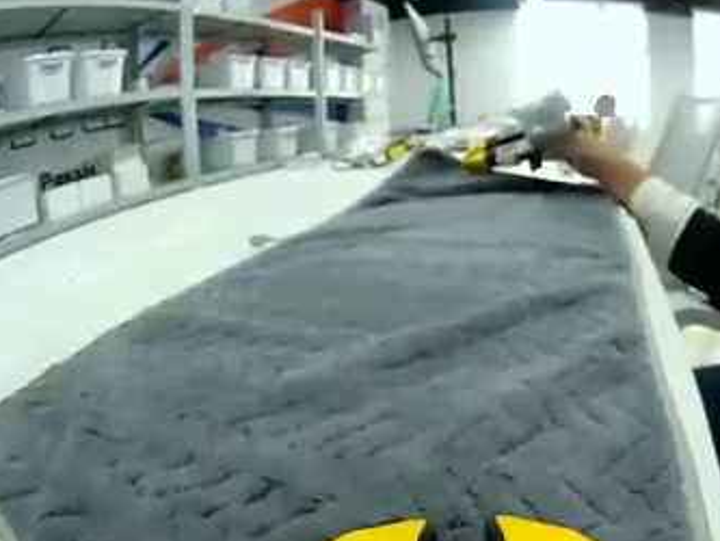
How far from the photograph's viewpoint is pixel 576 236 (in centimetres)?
38.0

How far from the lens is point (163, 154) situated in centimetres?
300.8

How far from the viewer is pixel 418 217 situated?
0.50 m

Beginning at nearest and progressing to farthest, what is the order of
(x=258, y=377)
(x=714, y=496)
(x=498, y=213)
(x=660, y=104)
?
(x=714, y=496)
(x=258, y=377)
(x=498, y=213)
(x=660, y=104)

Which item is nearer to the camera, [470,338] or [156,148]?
[470,338]

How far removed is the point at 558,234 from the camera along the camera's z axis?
15.39 inches

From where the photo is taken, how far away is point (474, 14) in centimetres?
531.6

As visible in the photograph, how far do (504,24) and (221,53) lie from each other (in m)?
3.82

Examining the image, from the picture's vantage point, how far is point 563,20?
4728mm

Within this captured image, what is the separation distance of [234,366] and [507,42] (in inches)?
239.34

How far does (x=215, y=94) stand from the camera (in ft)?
9.05

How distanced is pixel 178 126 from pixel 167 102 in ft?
1.40

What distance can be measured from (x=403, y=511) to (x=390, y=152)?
1.24 metres

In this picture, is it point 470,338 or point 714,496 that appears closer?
point 714,496

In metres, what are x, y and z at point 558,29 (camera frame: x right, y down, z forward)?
(2.301, -3.110, 4.791)

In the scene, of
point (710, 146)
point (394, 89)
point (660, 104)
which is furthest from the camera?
point (394, 89)

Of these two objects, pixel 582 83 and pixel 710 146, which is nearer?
pixel 710 146

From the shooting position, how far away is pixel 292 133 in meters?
3.70

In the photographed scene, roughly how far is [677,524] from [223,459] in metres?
0.15

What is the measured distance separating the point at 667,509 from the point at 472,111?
601.3 centimetres

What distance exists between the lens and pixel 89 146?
8.282 feet

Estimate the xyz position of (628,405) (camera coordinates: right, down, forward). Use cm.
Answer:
(10.3, 5.2, 15.0)

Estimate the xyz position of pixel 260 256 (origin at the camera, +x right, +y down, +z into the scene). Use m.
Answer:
(-0.093, -0.014, 0.423)
